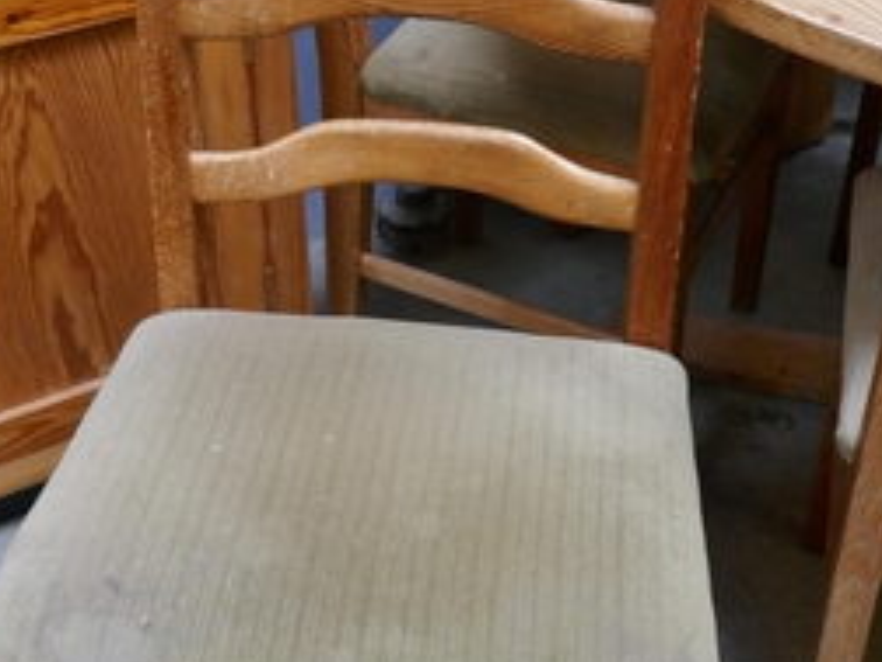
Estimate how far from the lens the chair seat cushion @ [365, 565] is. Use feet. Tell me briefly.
The estimated depth of the chair seat cushion @ [365, 565] from the camera is 4.0 ft.
